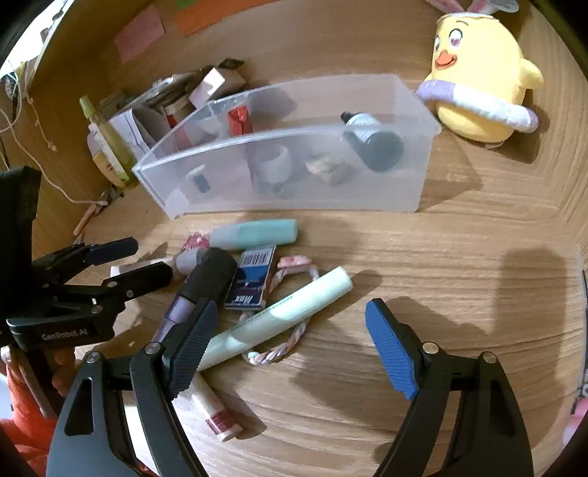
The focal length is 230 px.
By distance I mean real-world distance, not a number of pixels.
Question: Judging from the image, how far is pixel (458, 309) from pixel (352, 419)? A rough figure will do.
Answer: roughly 0.09 m

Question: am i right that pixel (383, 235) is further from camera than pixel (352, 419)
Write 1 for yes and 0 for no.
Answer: 1

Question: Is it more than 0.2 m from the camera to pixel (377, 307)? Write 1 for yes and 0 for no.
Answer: 0

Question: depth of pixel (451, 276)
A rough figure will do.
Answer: roughly 0.12 m

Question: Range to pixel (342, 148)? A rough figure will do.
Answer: roughly 0.13 m

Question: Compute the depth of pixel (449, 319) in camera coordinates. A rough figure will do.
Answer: roughly 0.11 m

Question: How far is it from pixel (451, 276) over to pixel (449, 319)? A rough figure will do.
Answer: roughly 0.03 m

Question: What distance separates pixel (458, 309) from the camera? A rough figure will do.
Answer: roughly 0.11 m

